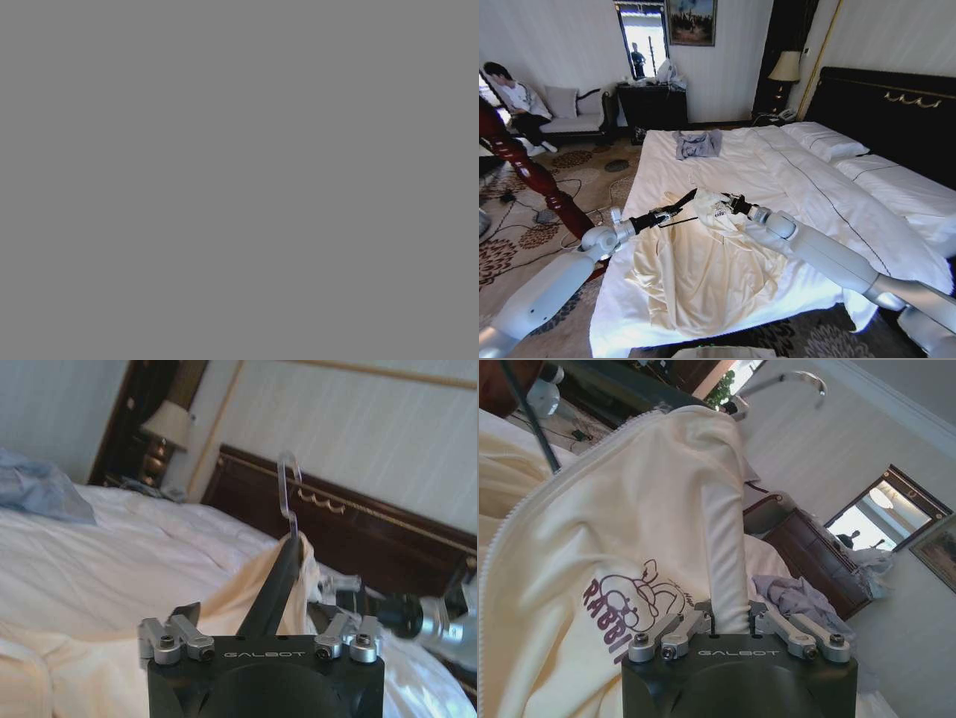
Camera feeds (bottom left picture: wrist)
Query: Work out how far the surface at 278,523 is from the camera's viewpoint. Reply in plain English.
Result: About 2.17 metres from the camera.
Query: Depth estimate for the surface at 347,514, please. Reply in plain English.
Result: The depth is 1.92 metres.
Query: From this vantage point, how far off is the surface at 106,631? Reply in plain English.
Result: I'd say 0.48 metres.
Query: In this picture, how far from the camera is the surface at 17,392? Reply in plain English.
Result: Roughly 2.65 metres.
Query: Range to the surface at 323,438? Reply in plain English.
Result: It's 2.09 metres away.
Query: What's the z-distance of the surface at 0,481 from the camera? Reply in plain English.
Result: Around 0.74 metres.
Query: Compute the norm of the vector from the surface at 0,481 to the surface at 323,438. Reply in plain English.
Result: It comes to 1.89 metres.
